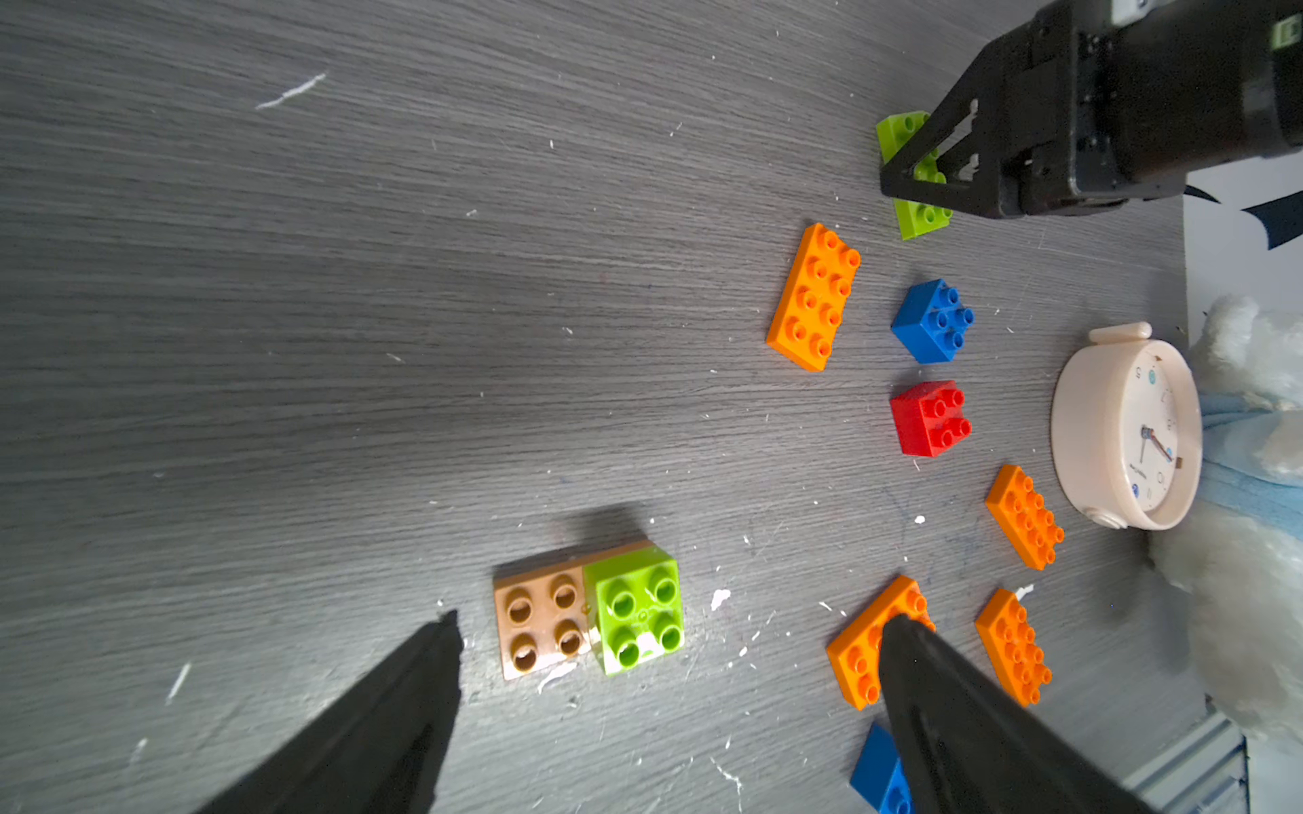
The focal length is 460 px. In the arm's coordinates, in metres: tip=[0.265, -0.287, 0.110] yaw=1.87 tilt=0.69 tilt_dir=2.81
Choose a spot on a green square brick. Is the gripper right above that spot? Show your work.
Green square brick: at (636, 611)
Going straight down, the gripper lands at: (556, 544)
Error right in the picture ≈ 0.023 m
Error up in the picture ≈ -0.018 m
Picture right, in the arm's axes = (cos(yaw), sin(yaw)) = (cos(1.87), sin(1.87)) = (-0.295, 0.956)
Picture up, in the arm's axes = (-sin(yaw), cos(yaw)) = (-0.956, -0.295)
Move = error right × picture right + error up × picture up = 0.023 × (-0.295, 0.956) + (-0.018) × (-0.956, -0.295) = (0.010, 0.027) m
New position = tip + move = (0.265, -0.287) + (0.010, 0.027) = (0.275, -0.260) m
Length of the move = √(0.010² + 0.027²) = 0.029 m
Lined up (within 0.02 m)? 0.029 ≥ 0.02, so no
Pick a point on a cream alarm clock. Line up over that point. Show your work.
Cream alarm clock: at (1128, 429)
Going straight down, the gripper lands at: (556, 544)
Error right in the picture ≈ 0.381 m
Error up in the picture ≈ 0.041 m
Picture right, in the arm's axes = (cos(yaw), sin(yaw)) = (cos(1.87), sin(1.87)) = (-0.295, 0.956)
Picture up, in the arm's axes = (-sin(yaw), cos(yaw)) = (-0.956, -0.295)
Move = error right × picture right + error up × picture up = 0.381 × (-0.295, 0.956) + 0.041 × (-0.956, -0.295) = (-0.152, 0.352) m
New position = tip + move = (0.265, -0.287) + (-0.152, 0.352) = (0.113, 0.065) m
Length of the move = √((-0.152)² + 0.352²) = 0.383 m
Lined up before moving (within 0.02 m)? 0.383 ≥ 0.02, so no
